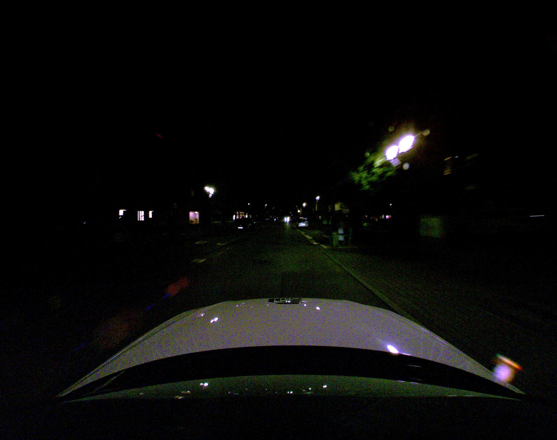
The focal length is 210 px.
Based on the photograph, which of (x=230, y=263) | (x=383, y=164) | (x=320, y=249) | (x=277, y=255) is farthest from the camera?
(x=383, y=164)

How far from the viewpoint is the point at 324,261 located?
755cm

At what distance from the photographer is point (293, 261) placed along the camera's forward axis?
298 inches

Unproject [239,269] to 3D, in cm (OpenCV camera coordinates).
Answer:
(-132, 155, 648)

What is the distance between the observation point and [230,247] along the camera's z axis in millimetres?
11820

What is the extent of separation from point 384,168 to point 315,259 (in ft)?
24.0

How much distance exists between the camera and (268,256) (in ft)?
28.8

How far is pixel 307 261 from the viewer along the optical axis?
298 inches

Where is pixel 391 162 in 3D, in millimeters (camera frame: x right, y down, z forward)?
(4764, -2449, 9122)

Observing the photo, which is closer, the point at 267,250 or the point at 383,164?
the point at 267,250

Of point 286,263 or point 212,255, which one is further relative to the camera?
point 212,255

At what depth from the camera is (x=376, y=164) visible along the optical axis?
9789 millimetres

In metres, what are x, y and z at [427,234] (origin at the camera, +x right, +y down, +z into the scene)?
(7.00, 0.75, 10.08)

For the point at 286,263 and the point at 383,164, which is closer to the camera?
the point at 286,263

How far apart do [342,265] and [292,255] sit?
8.31 ft

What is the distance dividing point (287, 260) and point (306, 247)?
365 cm

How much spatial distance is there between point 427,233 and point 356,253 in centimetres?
426

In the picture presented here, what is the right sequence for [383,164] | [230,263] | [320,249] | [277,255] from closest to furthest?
[230,263] → [277,255] → [320,249] → [383,164]

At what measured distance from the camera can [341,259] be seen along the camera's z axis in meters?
7.64

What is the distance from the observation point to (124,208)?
21.7m

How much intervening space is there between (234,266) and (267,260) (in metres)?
1.41

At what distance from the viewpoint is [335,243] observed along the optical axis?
1155 cm

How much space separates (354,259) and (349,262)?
21.3 inches
